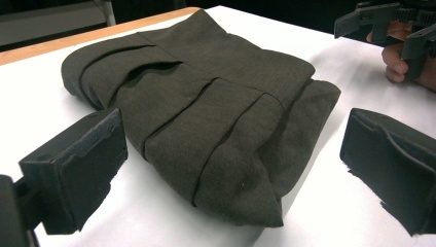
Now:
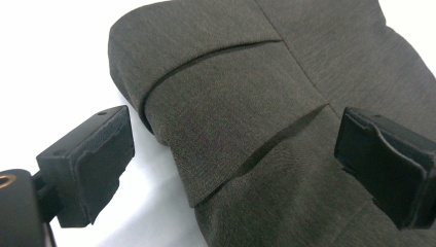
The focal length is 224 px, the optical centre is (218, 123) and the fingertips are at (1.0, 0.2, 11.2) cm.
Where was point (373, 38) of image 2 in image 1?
[219, 39]
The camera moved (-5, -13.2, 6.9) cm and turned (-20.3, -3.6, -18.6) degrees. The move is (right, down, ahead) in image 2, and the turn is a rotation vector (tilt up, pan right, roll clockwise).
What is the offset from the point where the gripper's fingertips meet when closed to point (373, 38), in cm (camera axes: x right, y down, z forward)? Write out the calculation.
Same point in image 1: (219, 39)
Lens distortion: small
Without the rotation = (219, 39) rotated by (20.3, 3.6, 18.6) degrees = (283, -61)
Disparity in y = -61 - 38 = -99 px
Pixels from centre = -61 - 123 = -184 px
Depth = (focal length * move down - pixels from centre * move ahead) / disparity = (224 * (-13.2) - (-184) * 6.9) / (-99) = (-2956.8 - (-1269.6)) / (-99) = -1687.2 / (-99) = 17.0 cm
Right of the camera ~ 11.9 cm
Down from the camera ~ -6.6 cm
From the fingertips = (right, down, depth) - fingertips = (11.9, -6.6, 17.0) - (1.0, 0.2, 11.2) = (10.9, -6.8, 5.8) cm
If I closed now, would that point be between the fingertips? no
